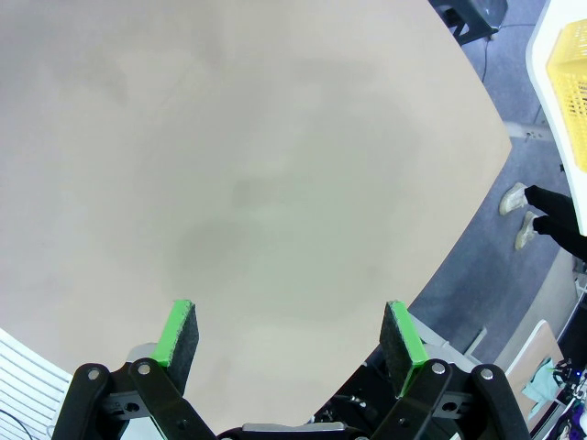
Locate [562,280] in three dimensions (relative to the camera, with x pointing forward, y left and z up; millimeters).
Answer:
(2450, -2595, -527)

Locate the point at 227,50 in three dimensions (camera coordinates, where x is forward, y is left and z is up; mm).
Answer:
(264, 61, 157)

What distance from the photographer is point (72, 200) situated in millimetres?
248

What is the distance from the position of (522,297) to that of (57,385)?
2.797 metres

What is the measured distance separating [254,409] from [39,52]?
1.507 ft

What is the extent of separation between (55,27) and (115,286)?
0.825 feet

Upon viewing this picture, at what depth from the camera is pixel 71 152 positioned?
23.7 centimetres

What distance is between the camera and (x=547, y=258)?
7.121 ft

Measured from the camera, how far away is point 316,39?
0.289 metres

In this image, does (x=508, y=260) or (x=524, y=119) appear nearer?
(x=524, y=119)

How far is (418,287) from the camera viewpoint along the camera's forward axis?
419 millimetres

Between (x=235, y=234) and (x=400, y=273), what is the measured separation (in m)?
0.215

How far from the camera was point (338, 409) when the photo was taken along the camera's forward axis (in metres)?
1.411

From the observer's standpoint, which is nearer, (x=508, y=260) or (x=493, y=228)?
(x=493, y=228)

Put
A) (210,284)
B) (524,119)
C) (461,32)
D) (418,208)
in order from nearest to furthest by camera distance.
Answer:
(210,284) < (418,208) < (461,32) < (524,119)

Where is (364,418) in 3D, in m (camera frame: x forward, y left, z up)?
(1.301, -0.310, -0.864)

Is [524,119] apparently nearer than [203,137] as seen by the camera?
No

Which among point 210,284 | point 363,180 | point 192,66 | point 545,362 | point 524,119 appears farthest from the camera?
point 524,119

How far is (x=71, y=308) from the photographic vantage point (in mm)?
268

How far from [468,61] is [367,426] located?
1425mm

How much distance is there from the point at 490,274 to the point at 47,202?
2225 millimetres

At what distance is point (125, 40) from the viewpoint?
0.229 metres

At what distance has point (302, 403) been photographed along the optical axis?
0.402 m
